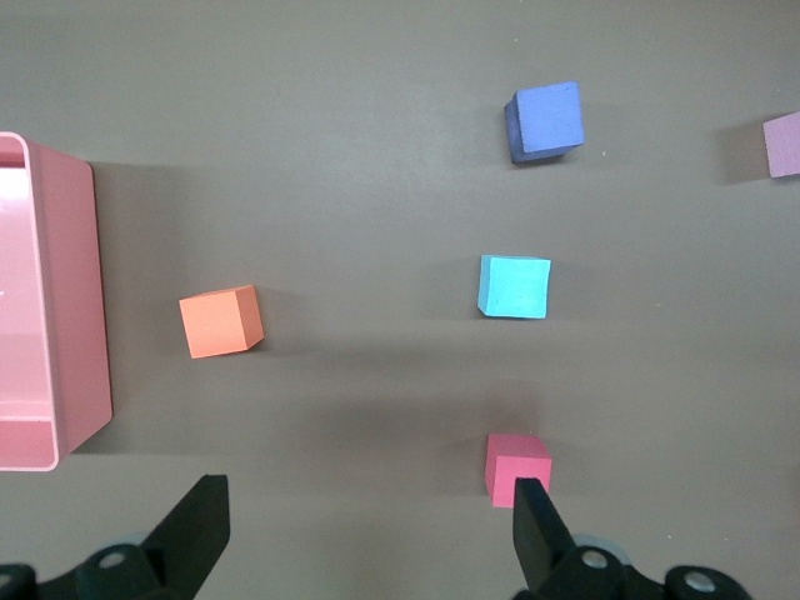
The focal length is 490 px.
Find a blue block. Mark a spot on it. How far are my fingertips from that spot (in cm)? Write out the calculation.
Where the fingertips would meet: at (373, 488), depth ≈ 16.4 cm
Blue block: at (513, 290), depth ≈ 48.1 cm
Ahead = object depth − fingertip depth = 48.1 − 16.4 = 31.7 cm
Right of the fingertips ≈ 11.9 cm
Down from the fingertips ≈ -7.7 cm
Total distance = √(ahead² + right² + down²) = √(31.7² + 11.9² + (-7.7)²) = 34.7 cm
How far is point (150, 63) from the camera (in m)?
0.513
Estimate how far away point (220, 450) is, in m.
0.576
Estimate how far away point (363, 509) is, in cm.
58.4
